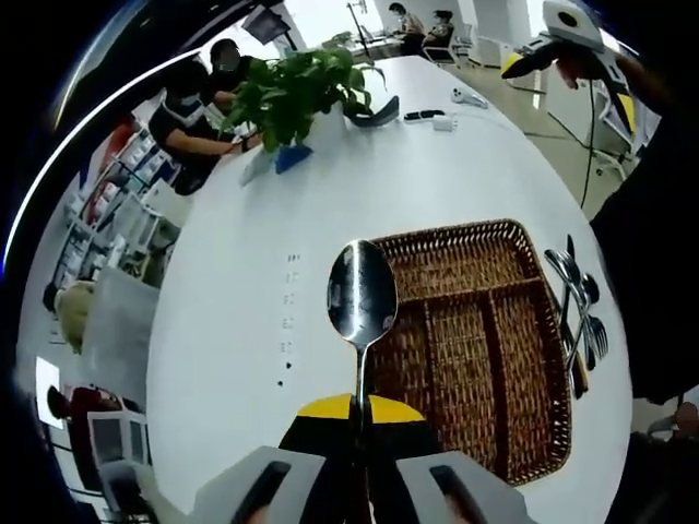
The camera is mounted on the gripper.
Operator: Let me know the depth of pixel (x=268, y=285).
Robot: Estimated at 42.3 centimetres.
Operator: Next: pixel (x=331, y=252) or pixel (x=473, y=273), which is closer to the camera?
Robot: I'd say pixel (x=473, y=273).
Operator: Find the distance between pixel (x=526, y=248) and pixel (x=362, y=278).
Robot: approx 27.1 centimetres
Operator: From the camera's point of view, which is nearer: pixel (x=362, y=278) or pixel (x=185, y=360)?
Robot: Looks like pixel (x=362, y=278).
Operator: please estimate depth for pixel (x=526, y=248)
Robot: Roughly 26.6 centimetres from the viewpoint.
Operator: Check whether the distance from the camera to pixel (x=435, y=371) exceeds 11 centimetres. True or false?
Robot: True.
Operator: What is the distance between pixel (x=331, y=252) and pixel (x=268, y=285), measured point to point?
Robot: Just about 14.2 centimetres.
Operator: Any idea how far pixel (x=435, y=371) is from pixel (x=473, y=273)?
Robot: Close to 15.1 centimetres.
